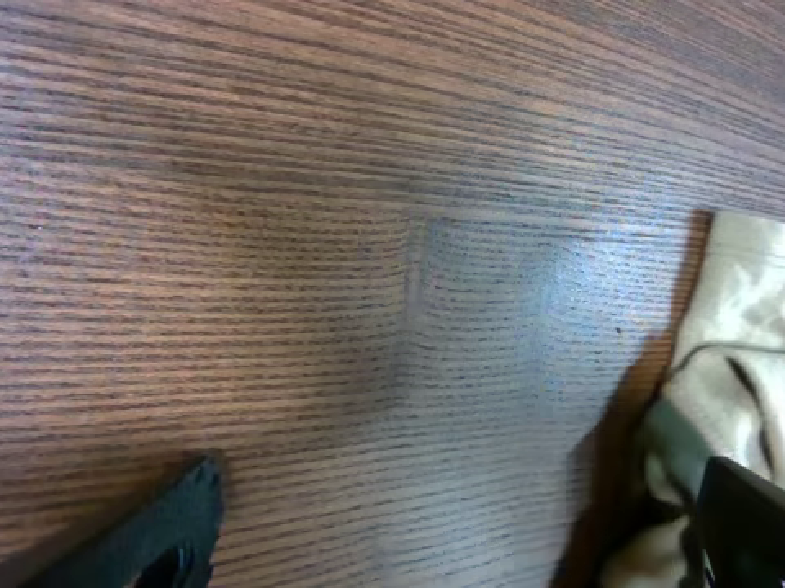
Depth of the tan cloth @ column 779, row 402 from the viewer? Reply in plain English.
The tan cloth sits about 165mm away.
Is the tan cloth to the gripper's left or to its right? Reply in plain English.
I'd say right.
